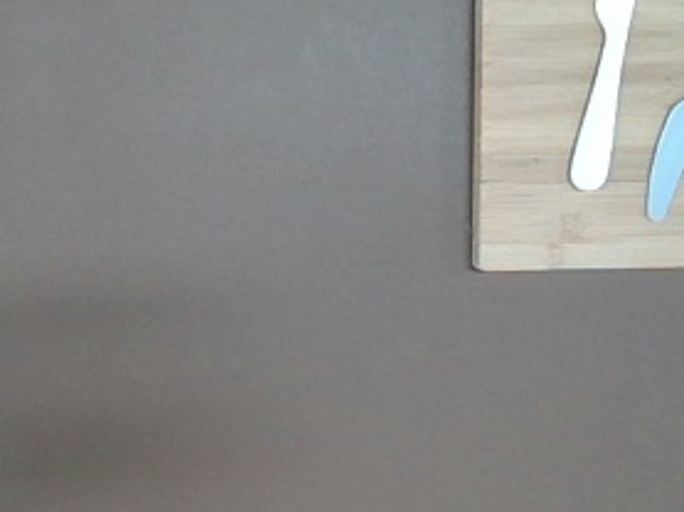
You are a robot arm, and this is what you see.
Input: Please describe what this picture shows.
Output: The picture shows a largely empty, dull-coloured surface viewed from above, with part of a board holding two pieces of cutlery in the upper right.
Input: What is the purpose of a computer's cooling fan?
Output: A cooling fan moves air through the computer to carry heat away from its components.
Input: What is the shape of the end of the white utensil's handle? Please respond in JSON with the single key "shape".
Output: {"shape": "rounded"}
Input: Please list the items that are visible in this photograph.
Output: A wooden board, a white utensil and a light blue utensil are visible on a plain grey-brown surface.
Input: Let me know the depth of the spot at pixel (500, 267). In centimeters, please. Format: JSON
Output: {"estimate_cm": 61.1}
